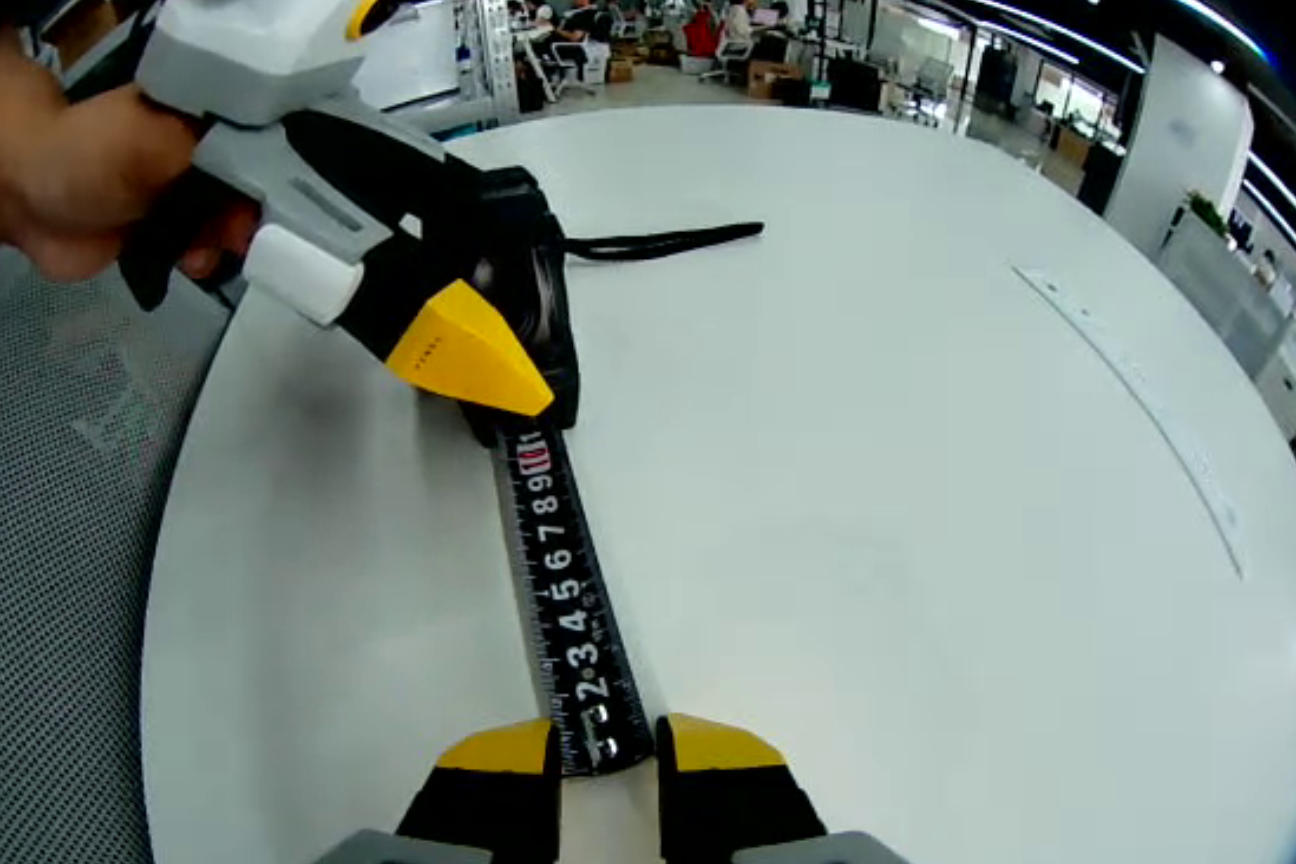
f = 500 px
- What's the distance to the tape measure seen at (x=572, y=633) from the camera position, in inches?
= 4.9
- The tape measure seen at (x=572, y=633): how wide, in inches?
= 0.9
